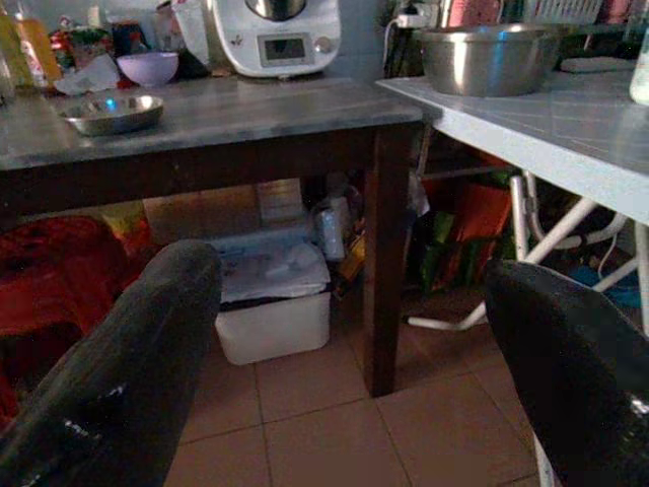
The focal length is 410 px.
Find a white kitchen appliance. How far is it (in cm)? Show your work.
Position in the image: (271, 38)
Endpoints: (220, 39), (340, 39)
Apparent span = 340 - 220 = 120 px
Physical span: about 27.0 cm
Depth = focal length * physical span / apparent span = 410 * 27.0 / 120 = 92.2 cm
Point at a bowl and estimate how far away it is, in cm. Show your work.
Position in the image: (149, 70)
Endpoints: (121, 70), (176, 70)
Apparent span = 176 - 121 = 55 px
Physical span: about 12.3 cm
Depth = focal length * physical span / apparent span = 410 * 12.3 / 55 = 91.7 cm
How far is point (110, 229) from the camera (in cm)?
91.9
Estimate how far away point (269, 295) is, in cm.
102.7
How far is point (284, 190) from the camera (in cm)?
119.2
